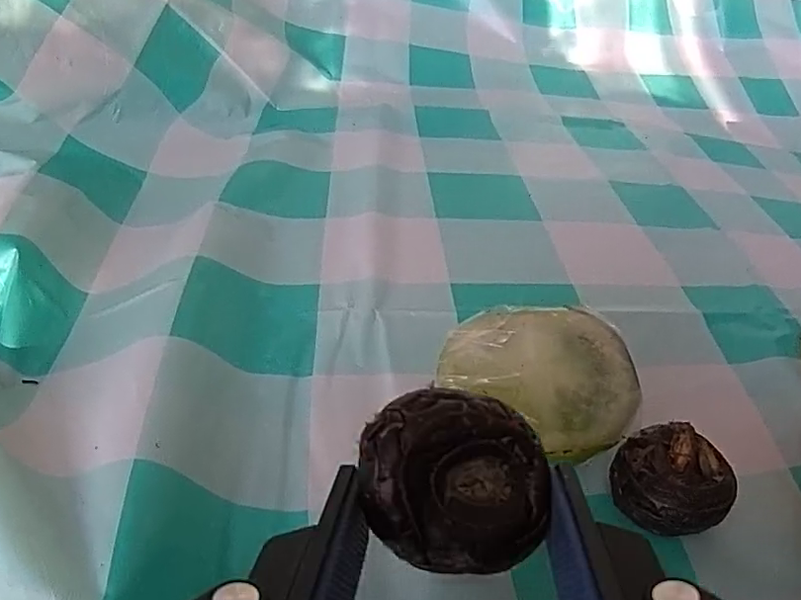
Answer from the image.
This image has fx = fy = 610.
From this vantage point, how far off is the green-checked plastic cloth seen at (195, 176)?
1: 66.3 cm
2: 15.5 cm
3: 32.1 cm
3
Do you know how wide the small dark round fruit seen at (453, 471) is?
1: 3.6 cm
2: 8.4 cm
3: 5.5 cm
1
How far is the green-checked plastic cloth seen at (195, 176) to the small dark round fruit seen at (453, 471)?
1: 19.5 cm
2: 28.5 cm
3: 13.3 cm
2
